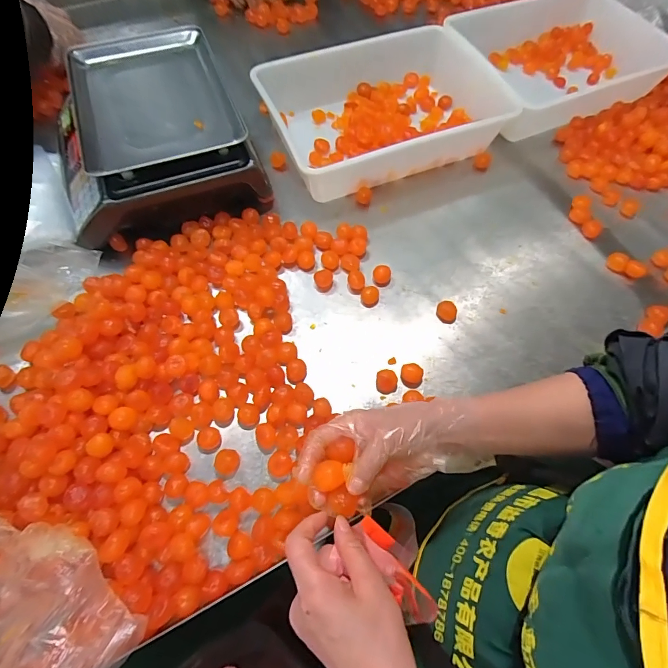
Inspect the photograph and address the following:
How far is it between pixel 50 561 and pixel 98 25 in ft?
3.540

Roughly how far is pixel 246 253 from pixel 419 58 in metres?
0.555

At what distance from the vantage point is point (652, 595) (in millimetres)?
167

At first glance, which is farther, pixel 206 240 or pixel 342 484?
pixel 206 240

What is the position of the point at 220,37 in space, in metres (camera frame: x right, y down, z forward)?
(-0.270, -0.703, 0.908)

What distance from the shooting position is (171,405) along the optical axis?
1.695ft

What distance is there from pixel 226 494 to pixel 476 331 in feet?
1.376

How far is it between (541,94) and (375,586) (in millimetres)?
1002

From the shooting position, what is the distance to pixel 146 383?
0.519 metres

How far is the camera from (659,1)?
905 mm

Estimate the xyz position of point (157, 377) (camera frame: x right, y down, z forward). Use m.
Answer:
(-0.243, 0.060, 0.525)

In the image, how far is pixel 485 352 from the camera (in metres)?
0.571

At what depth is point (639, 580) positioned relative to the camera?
0.174 meters

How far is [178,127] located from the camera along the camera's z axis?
57.8 cm

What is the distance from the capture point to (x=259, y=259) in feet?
2.040

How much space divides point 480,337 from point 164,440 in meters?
0.468

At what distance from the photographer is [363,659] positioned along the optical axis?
0.252 m

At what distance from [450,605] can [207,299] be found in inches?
18.99

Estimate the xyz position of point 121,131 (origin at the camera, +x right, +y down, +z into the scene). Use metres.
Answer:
(-0.316, -0.300, 0.568)

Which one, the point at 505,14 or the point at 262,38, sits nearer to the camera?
the point at 505,14

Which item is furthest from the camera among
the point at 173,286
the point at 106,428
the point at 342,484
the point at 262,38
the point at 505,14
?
the point at 262,38

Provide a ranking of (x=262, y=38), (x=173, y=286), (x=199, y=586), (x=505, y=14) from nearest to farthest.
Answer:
(x=199, y=586), (x=173, y=286), (x=505, y=14), (x=262, y=38)

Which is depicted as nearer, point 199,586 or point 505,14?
point 199,586
